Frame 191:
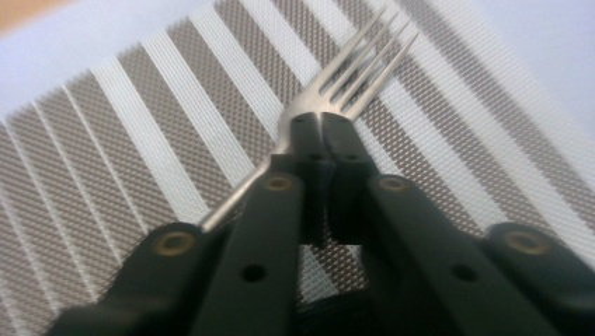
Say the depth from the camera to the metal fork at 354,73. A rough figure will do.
~13 centimeters.
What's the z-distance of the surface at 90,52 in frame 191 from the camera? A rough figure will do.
~13 centimeters.
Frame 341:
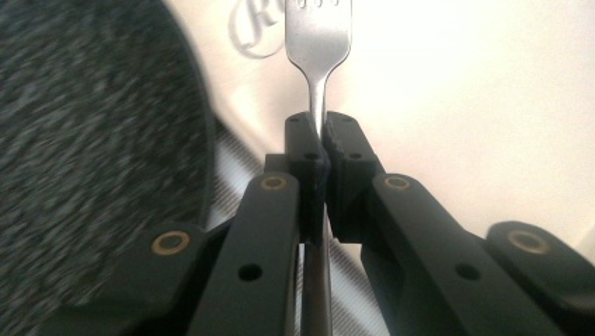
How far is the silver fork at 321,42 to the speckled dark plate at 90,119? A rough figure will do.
~10 centimeters.
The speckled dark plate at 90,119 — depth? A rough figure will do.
~12 centimeters.
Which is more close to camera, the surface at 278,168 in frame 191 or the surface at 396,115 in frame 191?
The surface at 278,168 in frame 191.
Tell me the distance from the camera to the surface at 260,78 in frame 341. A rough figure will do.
~15 centimeters.
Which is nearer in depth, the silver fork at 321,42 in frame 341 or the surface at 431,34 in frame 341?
The silver fork at 321,42 in frame 341.
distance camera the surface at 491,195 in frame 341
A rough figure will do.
~16 centimeters.
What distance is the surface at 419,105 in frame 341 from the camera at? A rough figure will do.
~16 centimeters.
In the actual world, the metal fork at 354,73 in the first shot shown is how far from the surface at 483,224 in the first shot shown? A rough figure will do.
~8 centimeters.
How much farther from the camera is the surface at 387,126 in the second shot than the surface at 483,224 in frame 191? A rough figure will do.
4 centimeters.
